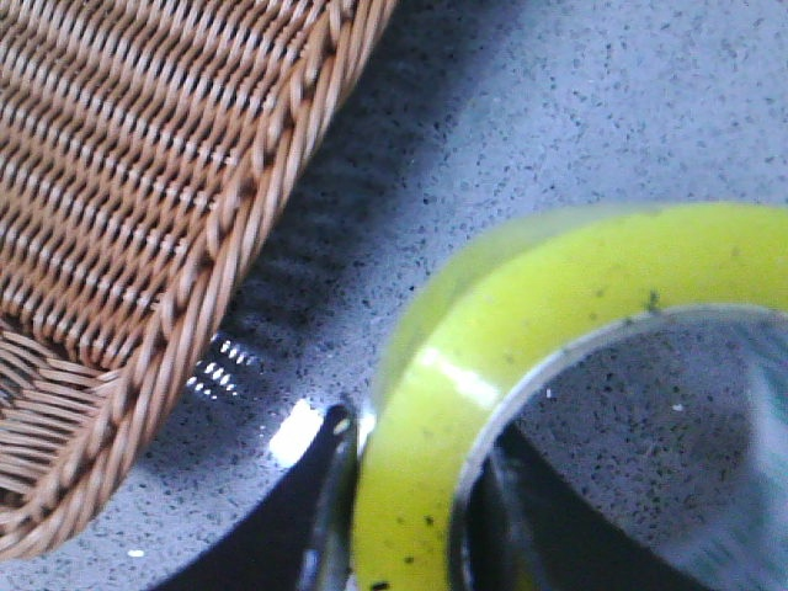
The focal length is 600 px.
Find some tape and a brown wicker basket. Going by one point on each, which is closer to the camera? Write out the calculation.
Tape: at (548, 280), depth ≈ 9.5 cm
Brown wicker basket: at (163, 122), depth ≈ 23.4 cm
Depths: 9.5 < 23.4
Closer to the camera: tape
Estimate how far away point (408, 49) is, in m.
0.234
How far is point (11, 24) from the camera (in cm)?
25.0
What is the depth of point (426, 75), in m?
0.232
